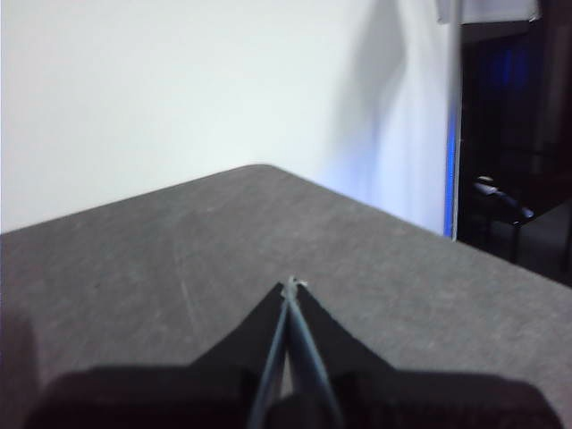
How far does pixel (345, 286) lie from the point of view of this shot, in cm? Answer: 42.7 centimetres.
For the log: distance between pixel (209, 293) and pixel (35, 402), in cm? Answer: 17.6 centimetres.
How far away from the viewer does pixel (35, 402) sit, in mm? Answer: 316 millimetres.
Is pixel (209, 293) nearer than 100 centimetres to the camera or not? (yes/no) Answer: Yes.
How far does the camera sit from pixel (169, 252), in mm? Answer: 530 millimetres.
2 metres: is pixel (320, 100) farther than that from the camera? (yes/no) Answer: No.
